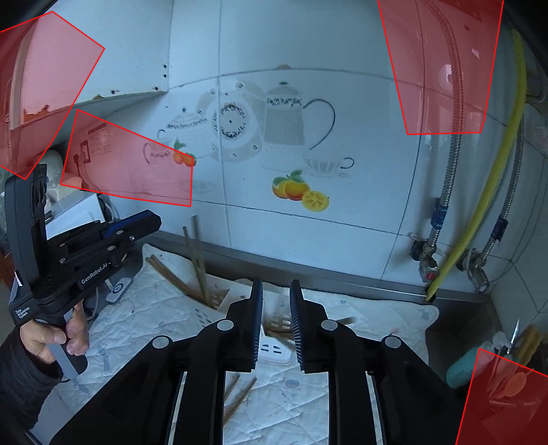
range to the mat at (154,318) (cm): 41.7
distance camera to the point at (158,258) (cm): 54.0
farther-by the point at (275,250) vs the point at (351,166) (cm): 13.6
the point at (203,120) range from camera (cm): 33.6
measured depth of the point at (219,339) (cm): 6.9
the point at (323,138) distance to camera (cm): 29.3
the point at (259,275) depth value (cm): 45.4
